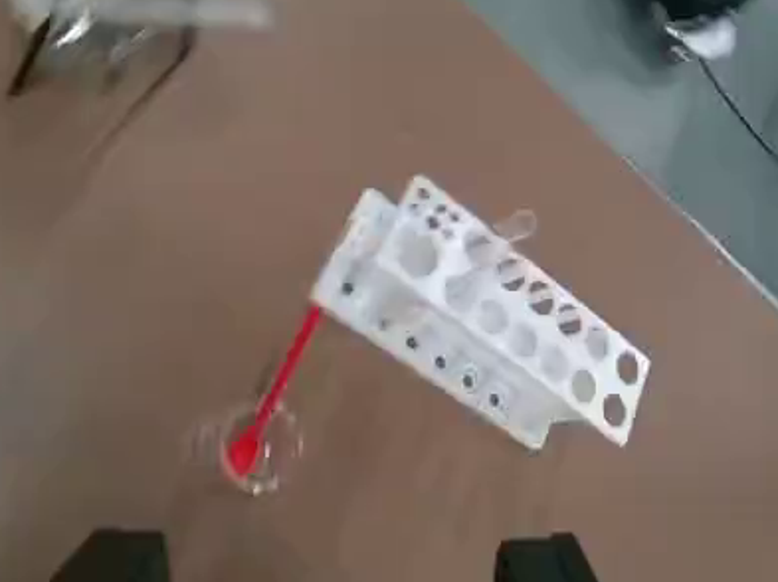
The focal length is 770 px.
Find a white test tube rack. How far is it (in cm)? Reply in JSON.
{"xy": [418, 278], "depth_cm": 45.6}
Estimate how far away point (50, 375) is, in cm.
43.0
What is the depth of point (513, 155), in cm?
64.9
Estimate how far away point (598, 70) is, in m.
1.911
